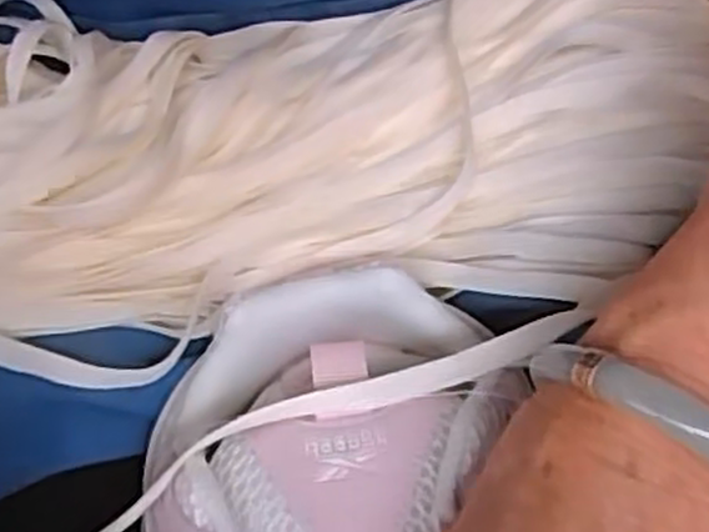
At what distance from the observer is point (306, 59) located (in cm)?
31.5

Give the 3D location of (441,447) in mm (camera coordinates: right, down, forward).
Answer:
(24, 48, 252)

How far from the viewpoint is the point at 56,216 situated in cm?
27.9

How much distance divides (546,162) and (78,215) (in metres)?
0.15

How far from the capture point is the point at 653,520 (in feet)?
0.61

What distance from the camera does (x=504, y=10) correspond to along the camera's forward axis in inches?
12.73

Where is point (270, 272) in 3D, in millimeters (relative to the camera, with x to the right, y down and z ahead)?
(-27, 2, 312)

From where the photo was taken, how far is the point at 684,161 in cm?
29.2

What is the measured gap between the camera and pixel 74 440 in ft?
0.90

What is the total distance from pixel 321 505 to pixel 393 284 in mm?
74

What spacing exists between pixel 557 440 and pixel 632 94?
152 mm

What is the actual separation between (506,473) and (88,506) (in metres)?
0.13

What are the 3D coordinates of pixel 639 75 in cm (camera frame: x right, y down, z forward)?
(9.8, -6.5, 30.9)

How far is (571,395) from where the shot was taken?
20.2 cm

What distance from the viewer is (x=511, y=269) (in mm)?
288

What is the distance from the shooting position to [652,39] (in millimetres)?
316
